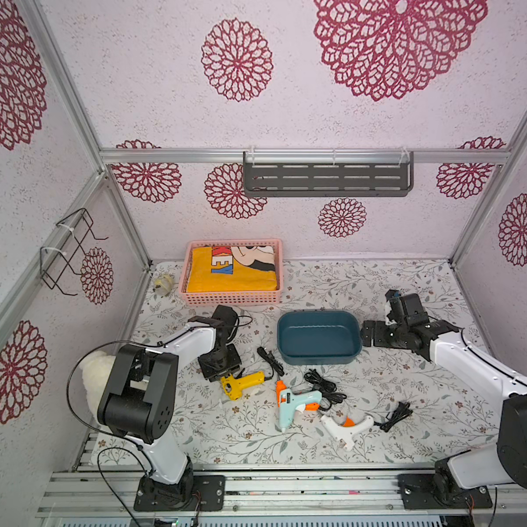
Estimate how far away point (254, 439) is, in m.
0.837
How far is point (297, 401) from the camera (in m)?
0.852
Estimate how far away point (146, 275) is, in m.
1.262
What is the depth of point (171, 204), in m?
1.093
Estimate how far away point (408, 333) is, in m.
0.692
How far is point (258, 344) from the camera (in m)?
1.016
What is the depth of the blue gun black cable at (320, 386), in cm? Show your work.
Real size ≈ 11.6 cm
Opposite edges: (306, 370), (334, 403)
Size in the image = sqrt((334 - 306)^2 + (403 - 370)^2) = 43 px
Focal length ≈ 330 px
Depth = focal length * real size / size in the image = 330 * 11.6 / 43 = 89.0 cm
